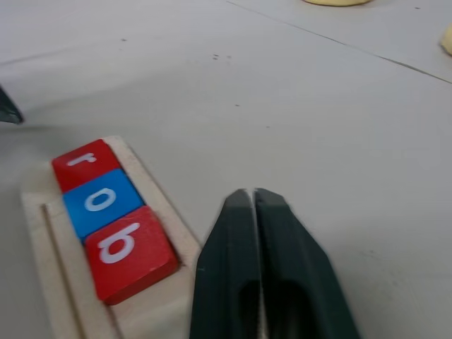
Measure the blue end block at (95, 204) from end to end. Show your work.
Physical size ≈ 3.1 cm
Edges: (71, 219), (130, 183)
Size in pixels = √((130 - 71)² + (219 - 183)²) = 69 px
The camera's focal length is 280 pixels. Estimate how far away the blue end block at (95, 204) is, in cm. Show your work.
Depth = focal length × physical size / size in pixels = 280 × 3.1 / 69 = 12.6 cm
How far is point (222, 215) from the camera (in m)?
0.076
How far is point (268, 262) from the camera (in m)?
0.066
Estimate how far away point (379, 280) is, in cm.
11.0
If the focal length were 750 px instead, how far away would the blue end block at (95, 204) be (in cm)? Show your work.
Depth = focal length × physical size / size in pixels = 750 × 3.1 / 69 = 33.7 cm
